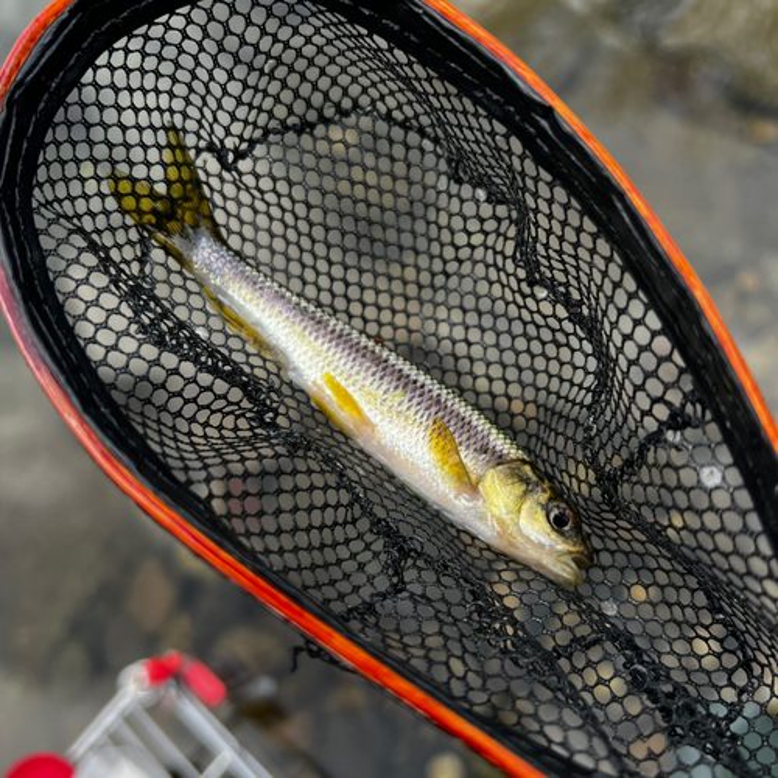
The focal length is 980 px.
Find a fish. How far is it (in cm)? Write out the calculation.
Position in the image: (364, 386)
Opposite edges: (112, 171), (584, 568)
Span in pixels = √((584 − 112)² + (568 − 171)²) = 617 px
Real span ≈ 18.0 cm
Distance = focal length × real span / span in pixels = 980 × 18.0 / 617 = 28.6 cm
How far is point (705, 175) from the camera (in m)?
0.371
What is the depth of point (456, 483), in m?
0.283
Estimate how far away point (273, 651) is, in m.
0.324
